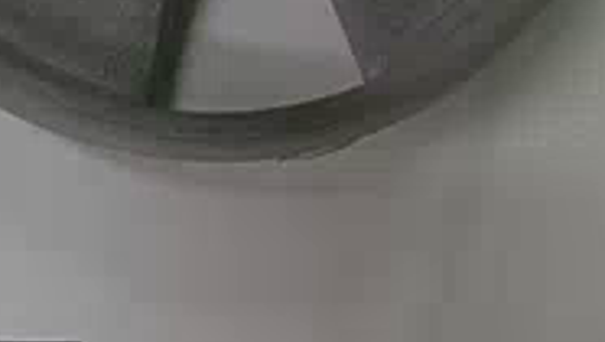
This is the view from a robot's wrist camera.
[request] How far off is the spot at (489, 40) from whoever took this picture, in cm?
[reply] The spot at (489, 40) appears at a camera distance of 22.7 cm.
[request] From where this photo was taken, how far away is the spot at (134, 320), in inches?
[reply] The range from the camera to the spot at (134, 320) is 10.9 in.
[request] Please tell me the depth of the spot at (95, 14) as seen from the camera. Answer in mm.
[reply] The range from the camera to the spot at (95, 14) is 257 mm.
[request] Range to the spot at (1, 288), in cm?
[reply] Relative to the camera, the spot at (1, 288) sits at a depth of 28.0 cm.
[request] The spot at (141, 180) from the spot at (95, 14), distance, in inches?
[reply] Between the spot at (141, 180) and the spot at (95, 14), the distance is 2.5 in.
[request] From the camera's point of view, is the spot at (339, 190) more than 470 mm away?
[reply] Nope.
